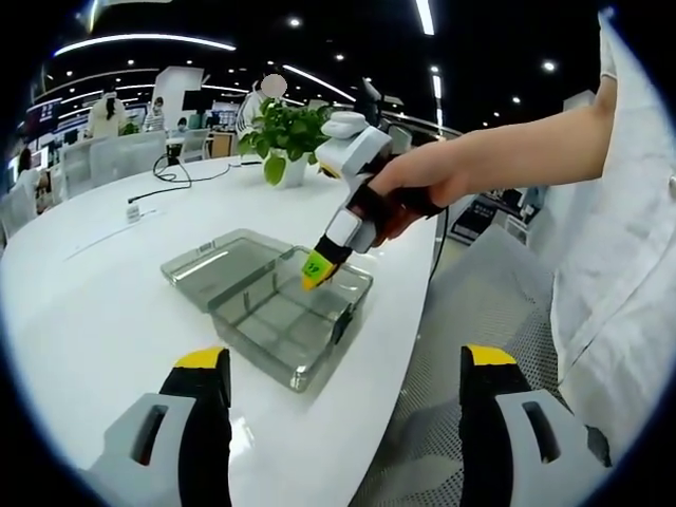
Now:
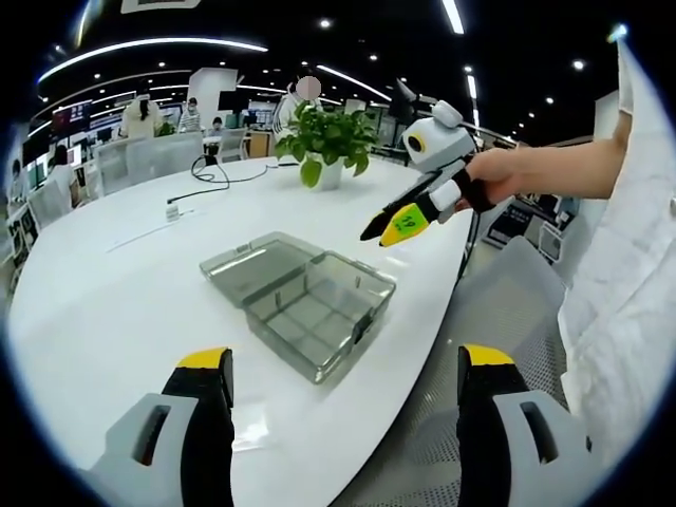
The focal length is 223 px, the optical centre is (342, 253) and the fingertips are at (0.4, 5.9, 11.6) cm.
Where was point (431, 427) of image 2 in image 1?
[415, 425]
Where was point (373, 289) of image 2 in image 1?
[348, 285]
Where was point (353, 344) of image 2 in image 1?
[333, 345]
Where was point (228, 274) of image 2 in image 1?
[193, 276]
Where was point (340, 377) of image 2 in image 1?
[323, 382]
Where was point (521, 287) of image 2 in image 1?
[501, 277]
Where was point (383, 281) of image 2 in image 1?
[359, 275]
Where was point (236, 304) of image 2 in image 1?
[201, 308]
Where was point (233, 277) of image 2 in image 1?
[198, 279]
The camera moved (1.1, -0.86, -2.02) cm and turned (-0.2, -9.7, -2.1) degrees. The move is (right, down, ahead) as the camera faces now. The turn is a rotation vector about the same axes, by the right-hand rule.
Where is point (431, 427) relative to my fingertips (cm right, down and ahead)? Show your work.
In image 1: (415, 425)
Lens distortion: too large to triangulate
Depth ≈ 15.4 cm
Right of the camera ≈ 8.6 cm
Down from the camera ≈ 16.9 cm
From the fingertips = (right, down, depth) − fingertips = (8.6, 16.9, 15.4) − (0.4, 5.9, 11.6) = (8.2, 11.0, 3.8) cm
Would closing now pinch that exact spot? no
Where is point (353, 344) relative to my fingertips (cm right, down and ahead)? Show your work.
In image 1: (333, 345)
Lens distortion: too large to triangulate
Depth ≈ 22.9 cm
Right of the camera ≈ 1.1 cm
Down from the camera ≈ 10.0 cm
From the fingertips = (right, down, depth) − fingertips = (1.1, 10.0, 22.9) − (0.4, 5.9, 11.6) = (0.7, 4.1, 11.3) cm
Would closing now pinch that exact spot? no
